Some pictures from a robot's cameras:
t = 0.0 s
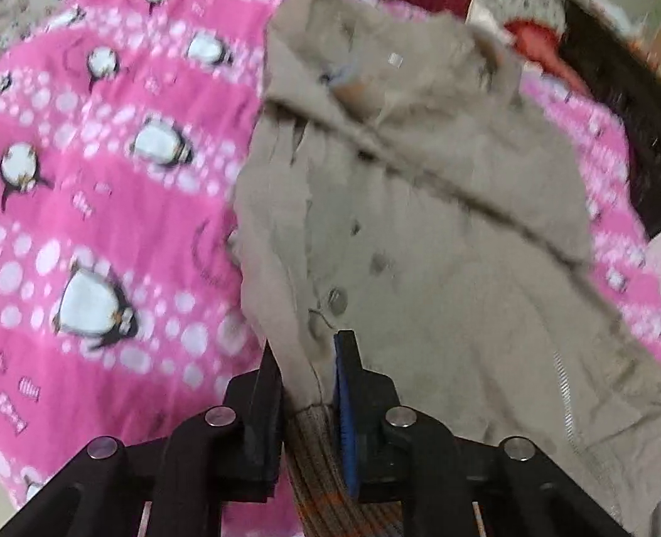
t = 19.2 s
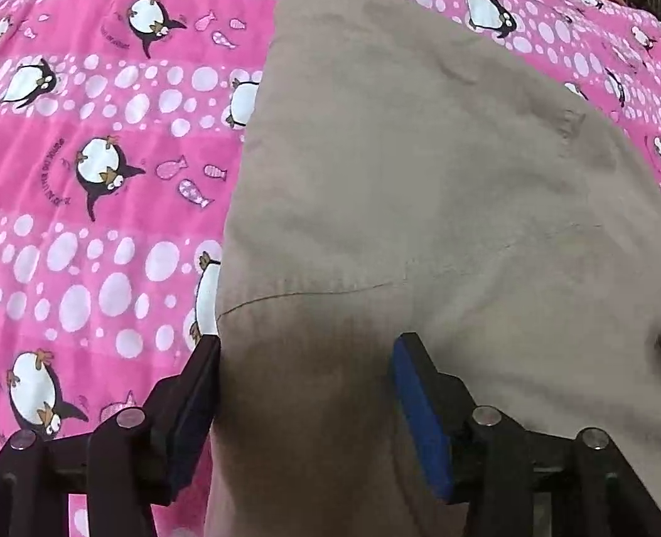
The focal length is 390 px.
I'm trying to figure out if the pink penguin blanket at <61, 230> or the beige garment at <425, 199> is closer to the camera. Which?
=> The beige garment.
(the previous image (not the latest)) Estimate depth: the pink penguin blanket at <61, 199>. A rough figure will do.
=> 21 cm.
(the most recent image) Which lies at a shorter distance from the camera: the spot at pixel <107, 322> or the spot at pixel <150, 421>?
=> The spot at pixel <150, 421>.
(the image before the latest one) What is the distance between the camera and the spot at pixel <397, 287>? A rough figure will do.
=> 30 cm.
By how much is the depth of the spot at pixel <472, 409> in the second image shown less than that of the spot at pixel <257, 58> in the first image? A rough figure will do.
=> 27 cm.
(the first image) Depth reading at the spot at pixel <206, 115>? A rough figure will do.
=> 30 cm.
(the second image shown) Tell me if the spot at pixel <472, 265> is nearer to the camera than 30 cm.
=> Yes.
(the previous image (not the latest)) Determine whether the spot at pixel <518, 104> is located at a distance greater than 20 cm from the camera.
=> Yes.
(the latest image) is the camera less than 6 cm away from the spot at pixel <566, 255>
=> No.
